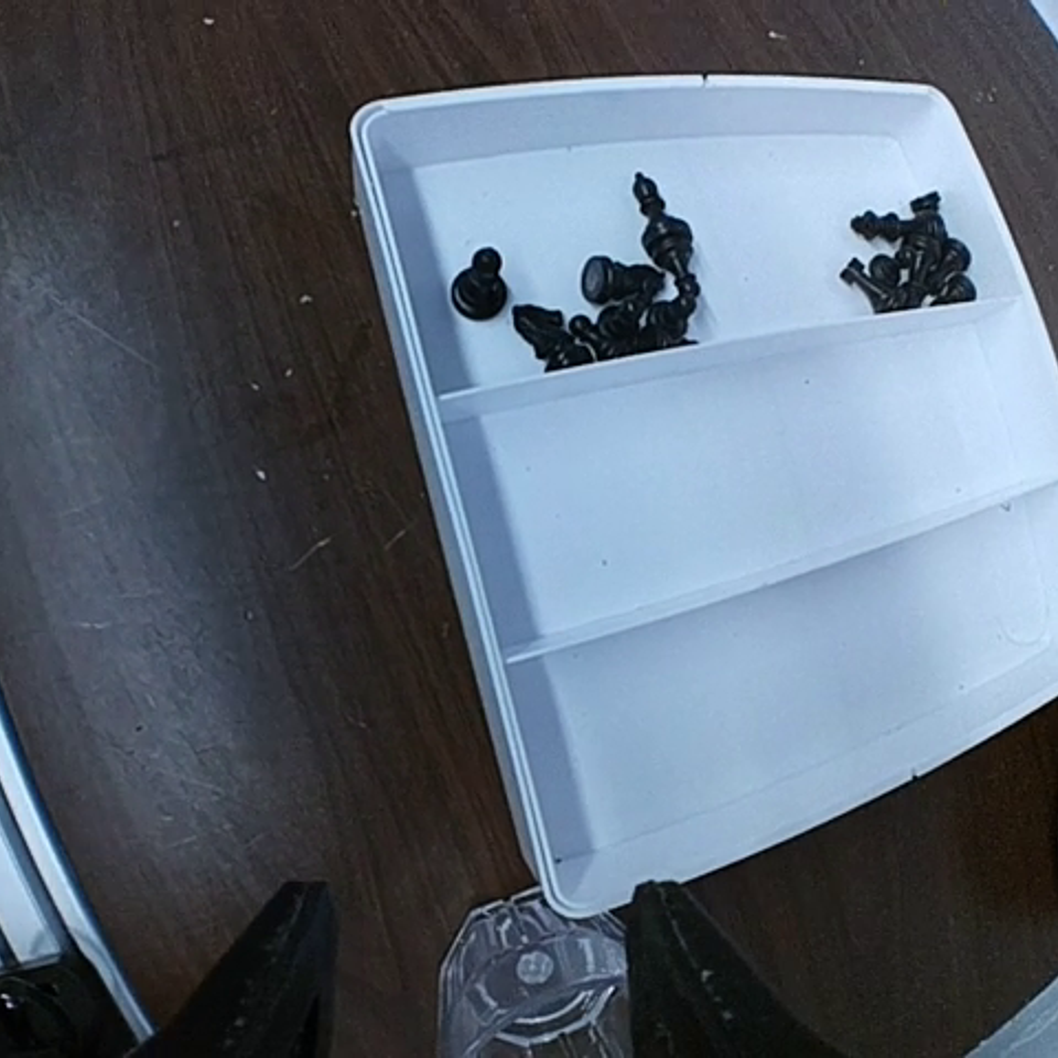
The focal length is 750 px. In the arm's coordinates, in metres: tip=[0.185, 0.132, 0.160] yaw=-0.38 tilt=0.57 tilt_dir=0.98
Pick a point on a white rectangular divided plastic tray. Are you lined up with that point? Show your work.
White rectangular divided plastic tray: pixel (779, 560)
Where the gripper would land: (419, 754)
Error right in the picture ~ 0.132 m
Error up in the picture ~ 0.063 m
Picture right, in the arm's axes = (cos(yaw), sin(yaw)) = (cos(-0.38), sin(-0.38)) = (0.929, -0.371)
Picture up, in the arm's axes = (-sin(yaw), cos(yaw)) = (0.371, 0.929)
Move = error right * picture right + error up * picture up = 0.132 * (0.929, -0.371) + 0.063 * (0.371, 0.929) = (0.146, 0.010) m
Goal = tip + move = (0.185, 0.132) + (0.146, 0.010) = (0.331, 0.142) m
Distance to move = sqrt(0.146**2 + 0.010**2) = 0.146 m
Lined up (within 0.02 m)? 0.146 >= 0.02, so no
